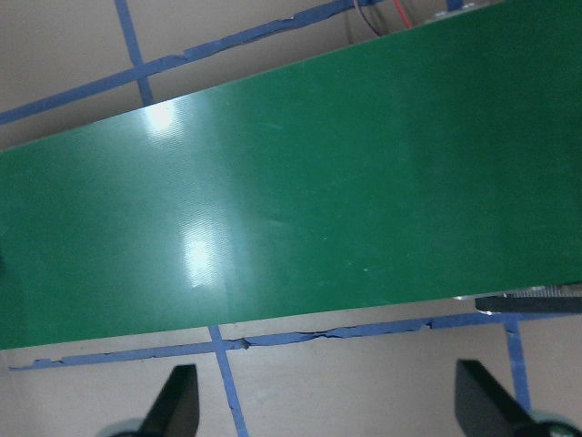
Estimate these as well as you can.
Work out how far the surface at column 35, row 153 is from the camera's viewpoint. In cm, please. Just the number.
28.8
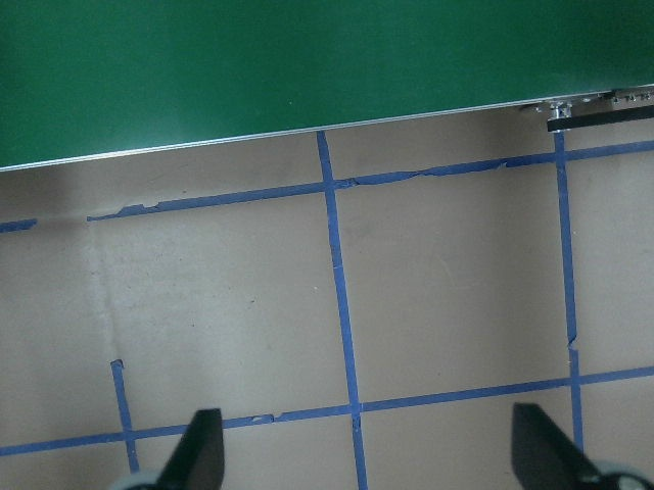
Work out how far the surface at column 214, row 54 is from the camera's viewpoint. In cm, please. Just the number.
40.0
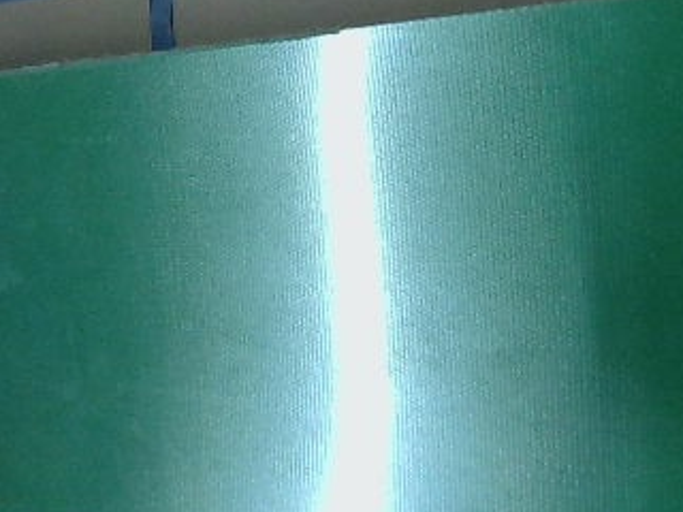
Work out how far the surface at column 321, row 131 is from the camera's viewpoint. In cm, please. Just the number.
20.5
